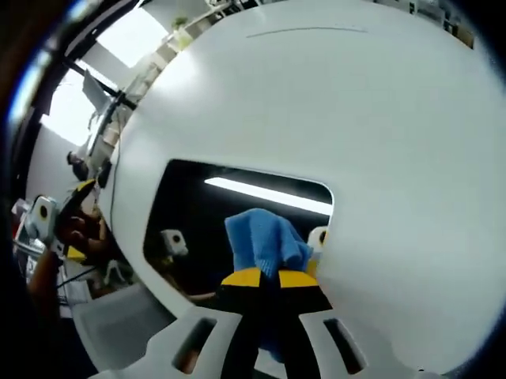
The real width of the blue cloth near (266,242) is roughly 4.9cm.
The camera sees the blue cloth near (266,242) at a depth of 10.6cm.
